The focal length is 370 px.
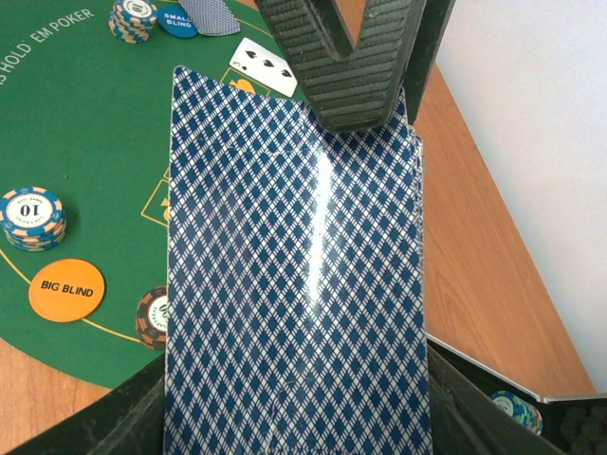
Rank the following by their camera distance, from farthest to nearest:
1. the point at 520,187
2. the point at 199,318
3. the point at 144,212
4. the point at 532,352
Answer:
the point at 520,187 > the point at 532,352 > the point at 144,212 > the point at 199,318

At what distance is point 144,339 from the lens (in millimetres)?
266

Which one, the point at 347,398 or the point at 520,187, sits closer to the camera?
the point at 347,398

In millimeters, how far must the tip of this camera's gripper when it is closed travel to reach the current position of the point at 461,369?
350

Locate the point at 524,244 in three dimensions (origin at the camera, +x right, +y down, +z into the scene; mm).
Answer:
(338, 28, 563)

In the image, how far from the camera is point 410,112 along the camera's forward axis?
0.373ft

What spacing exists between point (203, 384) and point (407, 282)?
45 millimetres

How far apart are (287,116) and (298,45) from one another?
0.051ft

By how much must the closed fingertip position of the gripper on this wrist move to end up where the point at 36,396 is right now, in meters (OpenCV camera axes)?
(-0.183, 0.084, 0.154)

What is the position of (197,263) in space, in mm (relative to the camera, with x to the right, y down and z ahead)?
(-21, 8, 74)

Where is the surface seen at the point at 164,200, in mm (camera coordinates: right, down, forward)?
(-129, -23, 344)

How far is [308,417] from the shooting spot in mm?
74

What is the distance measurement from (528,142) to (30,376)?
642 millimetres

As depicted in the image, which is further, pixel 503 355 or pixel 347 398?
pixel 503 355

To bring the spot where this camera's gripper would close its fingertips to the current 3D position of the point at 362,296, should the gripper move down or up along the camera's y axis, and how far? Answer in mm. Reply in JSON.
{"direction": "up", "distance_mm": 18}

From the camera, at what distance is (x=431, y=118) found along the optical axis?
58.7 cm

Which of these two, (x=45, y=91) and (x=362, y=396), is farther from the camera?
(x=45, y=91)

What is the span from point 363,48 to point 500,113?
1.975 ft

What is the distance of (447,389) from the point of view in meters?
0.065

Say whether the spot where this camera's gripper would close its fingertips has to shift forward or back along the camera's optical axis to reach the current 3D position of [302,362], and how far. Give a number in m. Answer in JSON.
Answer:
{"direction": "back", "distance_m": 0.021}

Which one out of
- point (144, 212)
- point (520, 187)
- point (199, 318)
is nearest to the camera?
point (199, 318)

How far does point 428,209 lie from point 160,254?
1.121 feet

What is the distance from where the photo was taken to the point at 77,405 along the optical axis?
257 mm

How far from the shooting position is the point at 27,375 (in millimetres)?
253

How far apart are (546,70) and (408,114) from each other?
0.540 metres

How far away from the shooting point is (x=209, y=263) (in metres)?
0.074

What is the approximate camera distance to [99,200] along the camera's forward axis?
1.050ft
